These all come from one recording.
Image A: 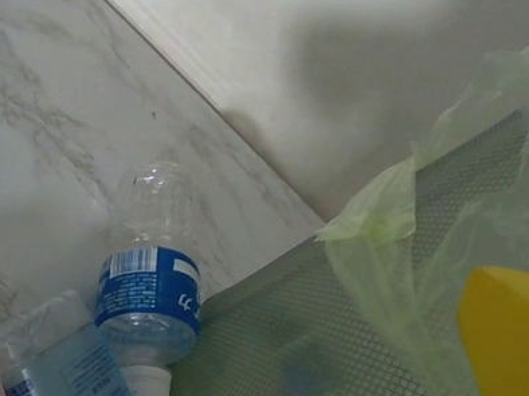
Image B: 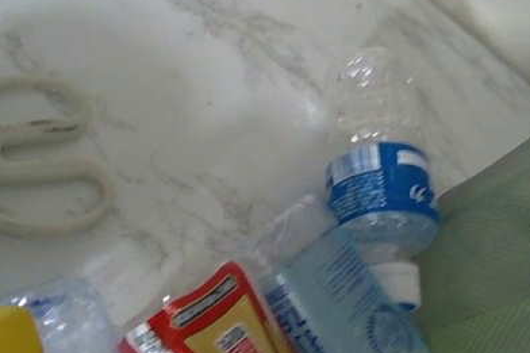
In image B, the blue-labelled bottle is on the right.
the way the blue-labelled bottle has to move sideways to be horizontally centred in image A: right.
